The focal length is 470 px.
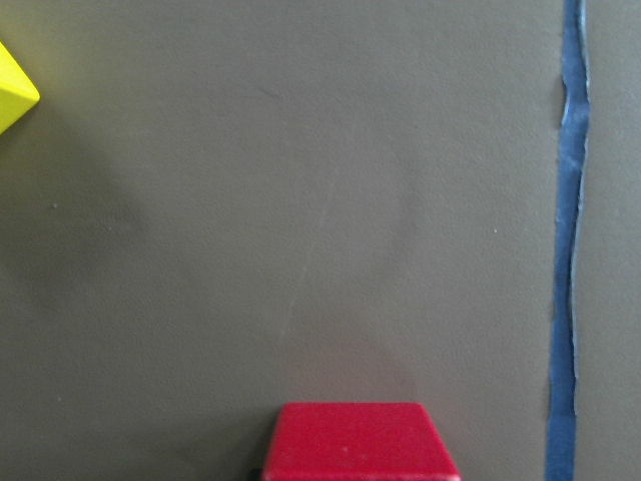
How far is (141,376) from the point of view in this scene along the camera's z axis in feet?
0.547

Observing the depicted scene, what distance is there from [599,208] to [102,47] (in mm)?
181

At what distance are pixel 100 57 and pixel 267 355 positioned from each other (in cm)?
12.0

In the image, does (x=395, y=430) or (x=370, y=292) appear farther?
(x=370, y=292)

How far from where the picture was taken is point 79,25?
0.535 ft

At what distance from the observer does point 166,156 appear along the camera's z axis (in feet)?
0.536

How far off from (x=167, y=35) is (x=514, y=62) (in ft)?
0.392

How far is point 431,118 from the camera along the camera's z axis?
160mm

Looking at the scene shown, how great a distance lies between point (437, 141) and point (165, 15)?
0.104 metres

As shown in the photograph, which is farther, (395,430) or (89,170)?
(89,170)

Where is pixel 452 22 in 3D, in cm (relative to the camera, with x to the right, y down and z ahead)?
(4.5, -7.5, 15.8)

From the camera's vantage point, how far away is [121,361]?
0.167 m

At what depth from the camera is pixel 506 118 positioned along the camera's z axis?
15.9cm

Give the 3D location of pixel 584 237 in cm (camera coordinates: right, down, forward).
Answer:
(9.0, -0.2, 15.9)

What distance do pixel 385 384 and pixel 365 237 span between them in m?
0.052

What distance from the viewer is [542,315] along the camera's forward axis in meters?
0.160

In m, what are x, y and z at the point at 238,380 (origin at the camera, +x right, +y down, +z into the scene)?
(-0.029, 0.049, 0.165)

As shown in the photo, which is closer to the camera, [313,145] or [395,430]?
[395,430]

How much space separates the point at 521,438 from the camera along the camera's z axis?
16.2 centimetres

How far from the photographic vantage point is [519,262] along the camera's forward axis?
0.525 ft
